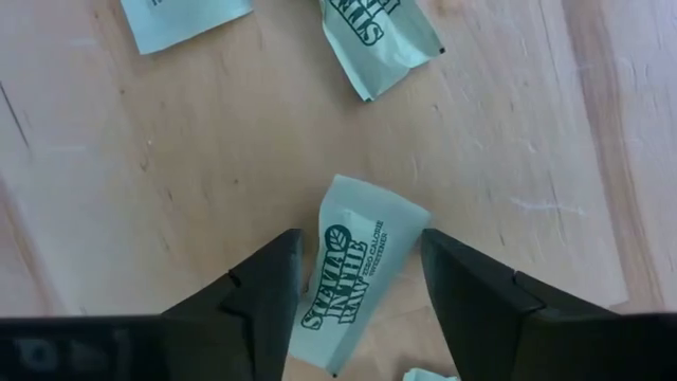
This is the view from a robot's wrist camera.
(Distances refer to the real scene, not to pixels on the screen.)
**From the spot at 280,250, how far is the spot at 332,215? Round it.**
Roughly 2 centimeters

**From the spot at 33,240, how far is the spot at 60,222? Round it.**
Roughly 1 centimeter

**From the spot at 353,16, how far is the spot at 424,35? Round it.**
Roughly 2 centimeters

